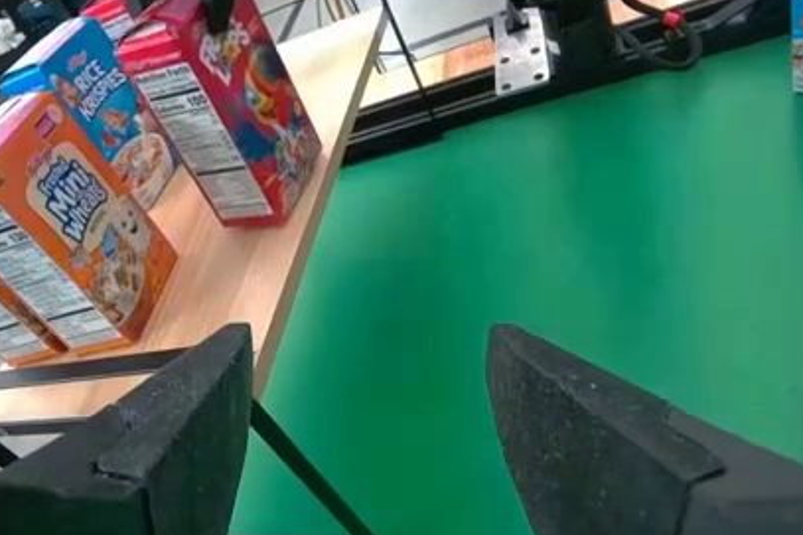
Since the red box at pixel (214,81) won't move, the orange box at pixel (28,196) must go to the right in the image to meet it.
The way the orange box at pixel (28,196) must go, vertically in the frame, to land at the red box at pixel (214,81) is up.
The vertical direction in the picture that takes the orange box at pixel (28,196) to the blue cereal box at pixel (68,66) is up.
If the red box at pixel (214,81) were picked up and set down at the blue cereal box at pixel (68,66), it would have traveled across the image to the left.
